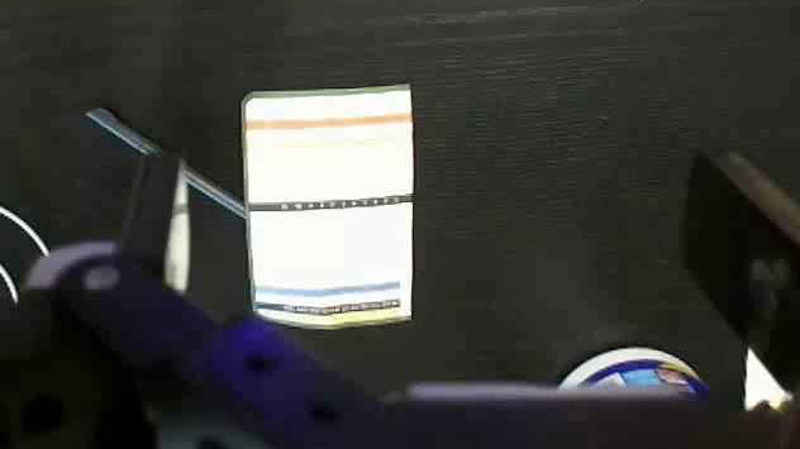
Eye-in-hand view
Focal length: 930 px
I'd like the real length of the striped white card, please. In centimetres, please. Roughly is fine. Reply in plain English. I'd put the striped white card at 16 centimeters.
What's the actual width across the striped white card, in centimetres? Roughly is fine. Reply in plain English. Roughly 10 centimeters.
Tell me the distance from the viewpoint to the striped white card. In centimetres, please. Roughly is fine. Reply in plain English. About 57 centimeters.
